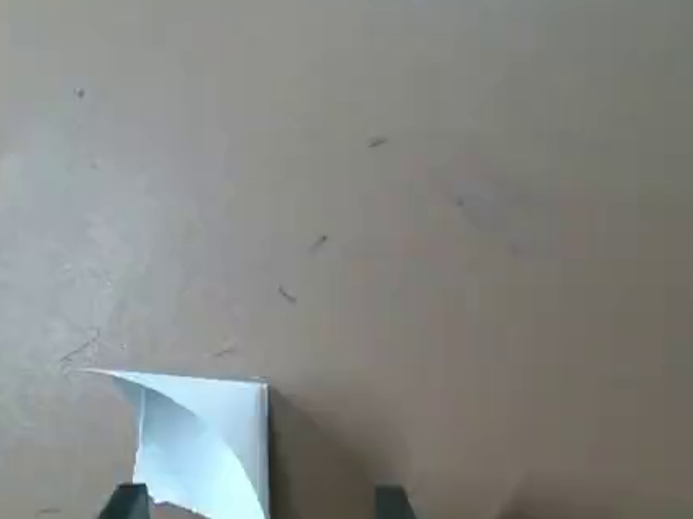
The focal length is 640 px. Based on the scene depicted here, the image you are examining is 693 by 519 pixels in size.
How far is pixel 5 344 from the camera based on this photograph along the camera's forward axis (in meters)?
0.228

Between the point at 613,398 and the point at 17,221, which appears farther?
the point at 17,221

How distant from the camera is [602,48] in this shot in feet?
0.604

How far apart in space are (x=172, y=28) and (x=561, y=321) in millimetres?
168

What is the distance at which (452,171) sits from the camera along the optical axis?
190mm

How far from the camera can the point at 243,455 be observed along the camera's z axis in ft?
0.544

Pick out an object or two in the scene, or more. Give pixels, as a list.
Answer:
- white filter paper [207, 447]

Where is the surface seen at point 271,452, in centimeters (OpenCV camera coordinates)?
(-2.3, 5.9, 18.9)

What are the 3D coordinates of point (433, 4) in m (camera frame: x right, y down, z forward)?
(0.026, -0.079, 0.202)

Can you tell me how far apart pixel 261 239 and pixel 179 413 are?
0.061 meters

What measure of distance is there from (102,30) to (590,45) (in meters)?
0.174

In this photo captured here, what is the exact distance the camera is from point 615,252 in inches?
6.79

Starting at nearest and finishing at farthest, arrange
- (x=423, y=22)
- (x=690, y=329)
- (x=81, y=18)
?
(x=690, y=329)
(x=423, y=22)
(x=81, y=18)

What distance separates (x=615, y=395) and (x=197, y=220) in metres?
0.137

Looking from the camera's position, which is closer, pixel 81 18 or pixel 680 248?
pixel 680 248

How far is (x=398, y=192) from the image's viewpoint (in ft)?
0.636

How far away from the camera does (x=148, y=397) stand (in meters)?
0.199

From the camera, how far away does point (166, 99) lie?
0.743 ft
